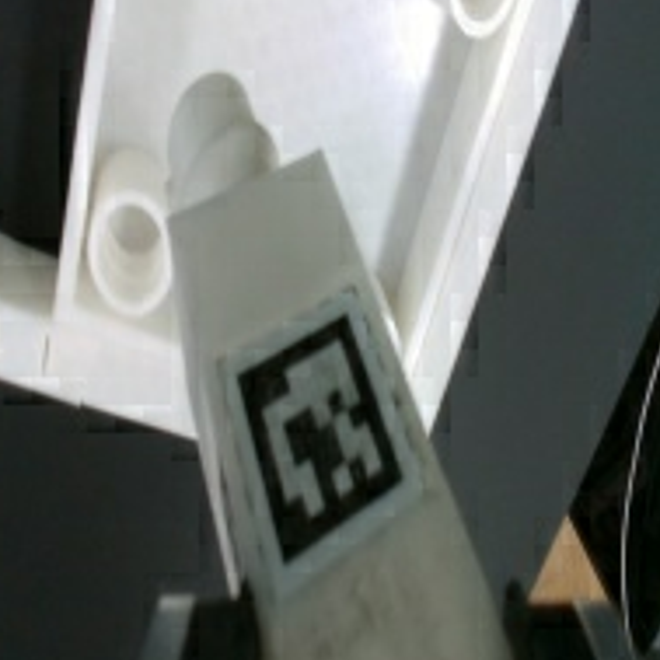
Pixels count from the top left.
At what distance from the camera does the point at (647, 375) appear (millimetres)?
Close to 1243 mm.
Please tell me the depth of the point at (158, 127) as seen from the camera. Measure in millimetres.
The camera is 244 mm from the point at (158, 127).
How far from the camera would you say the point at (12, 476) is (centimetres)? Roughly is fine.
28 cm or so.
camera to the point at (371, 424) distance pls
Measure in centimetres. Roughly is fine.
I'd estimate 8 cm.
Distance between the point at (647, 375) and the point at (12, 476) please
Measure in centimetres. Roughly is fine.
My estimate is 131 cm.
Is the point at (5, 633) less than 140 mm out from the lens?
no
